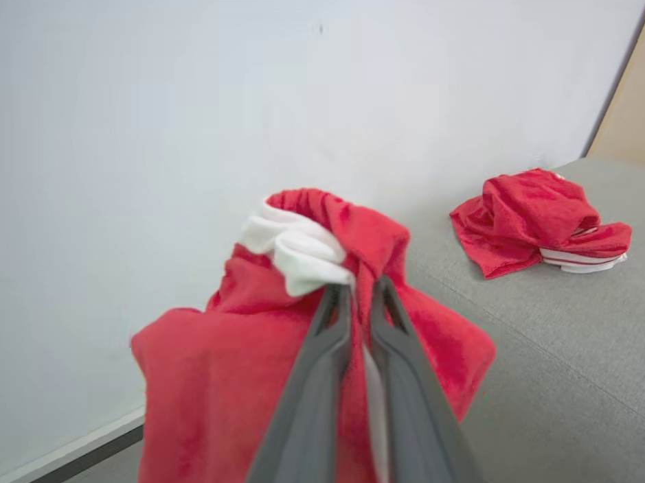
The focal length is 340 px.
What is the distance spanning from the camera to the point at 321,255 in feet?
0.33

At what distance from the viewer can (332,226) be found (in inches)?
4.01

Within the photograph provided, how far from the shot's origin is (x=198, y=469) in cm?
9.9

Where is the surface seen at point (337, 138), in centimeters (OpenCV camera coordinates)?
(2.5, -16.4, 54.5)

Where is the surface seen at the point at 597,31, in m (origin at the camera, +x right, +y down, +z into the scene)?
(0.826, -0.639, 0.935)

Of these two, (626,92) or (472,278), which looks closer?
(472,278)

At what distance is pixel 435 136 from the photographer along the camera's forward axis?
27.36 inches

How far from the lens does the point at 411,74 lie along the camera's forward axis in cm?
57.5

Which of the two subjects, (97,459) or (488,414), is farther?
(97,459)

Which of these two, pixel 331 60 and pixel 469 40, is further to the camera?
pixel 469 40

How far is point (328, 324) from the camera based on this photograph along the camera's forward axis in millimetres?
89

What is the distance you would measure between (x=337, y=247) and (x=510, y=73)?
0.88 m

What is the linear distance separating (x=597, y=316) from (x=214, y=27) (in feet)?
1.80

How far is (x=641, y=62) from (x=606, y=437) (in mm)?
1467

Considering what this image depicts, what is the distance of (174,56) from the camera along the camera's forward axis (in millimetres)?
365

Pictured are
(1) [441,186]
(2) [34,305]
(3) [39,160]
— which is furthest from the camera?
(1) [441,186]

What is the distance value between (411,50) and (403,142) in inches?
6.11

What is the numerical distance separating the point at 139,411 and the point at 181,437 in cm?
54.9

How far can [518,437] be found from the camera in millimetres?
365

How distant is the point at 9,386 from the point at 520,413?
610 mm

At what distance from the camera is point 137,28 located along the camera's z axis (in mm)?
337

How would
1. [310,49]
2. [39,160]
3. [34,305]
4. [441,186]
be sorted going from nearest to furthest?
[39,160]
[34,305]
[310,49]
[441,186]

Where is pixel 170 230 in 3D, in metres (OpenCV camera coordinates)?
(-0.194, -0.014, 0.446)
